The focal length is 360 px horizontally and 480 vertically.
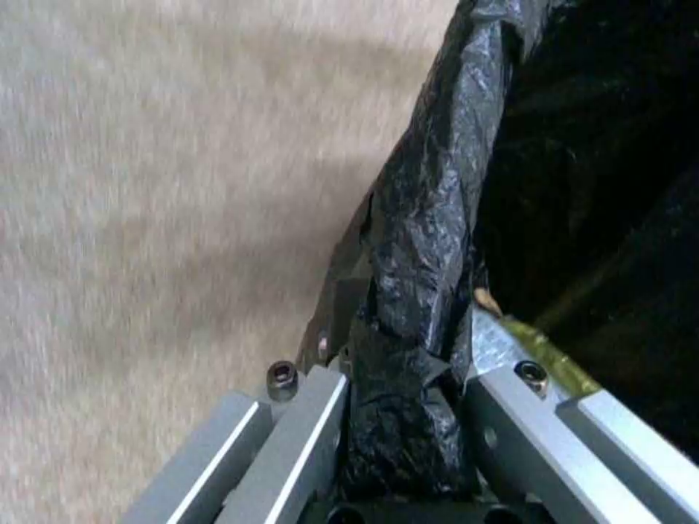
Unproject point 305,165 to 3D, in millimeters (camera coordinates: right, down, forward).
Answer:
(-45, -71, 340)

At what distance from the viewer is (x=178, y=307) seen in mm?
270

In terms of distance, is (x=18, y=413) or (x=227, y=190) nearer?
(x=18, y=413)

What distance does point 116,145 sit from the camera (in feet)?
0.838

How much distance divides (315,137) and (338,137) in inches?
1.02

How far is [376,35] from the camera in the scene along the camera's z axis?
1.321 ft

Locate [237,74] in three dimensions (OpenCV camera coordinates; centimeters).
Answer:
(-10.0, -12.5, 31.0)

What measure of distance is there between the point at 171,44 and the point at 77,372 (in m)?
0.194

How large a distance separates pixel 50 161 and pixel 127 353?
0.352ft

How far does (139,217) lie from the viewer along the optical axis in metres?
0.260

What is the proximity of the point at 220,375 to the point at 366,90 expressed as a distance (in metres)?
0.263

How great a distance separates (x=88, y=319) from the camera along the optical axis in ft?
0.783

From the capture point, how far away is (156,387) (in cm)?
25.7

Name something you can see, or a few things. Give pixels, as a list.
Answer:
- yellow-green strip [550, 357]

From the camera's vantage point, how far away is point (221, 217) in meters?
0.293

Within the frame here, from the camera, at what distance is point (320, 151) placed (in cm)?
35.1

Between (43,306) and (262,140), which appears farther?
(262,140)
